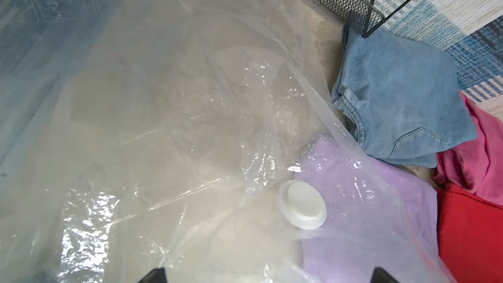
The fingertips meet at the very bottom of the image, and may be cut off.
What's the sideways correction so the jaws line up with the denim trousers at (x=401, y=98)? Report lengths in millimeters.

right: 226 mm

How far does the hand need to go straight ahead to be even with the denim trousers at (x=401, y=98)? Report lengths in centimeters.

31.0 cm

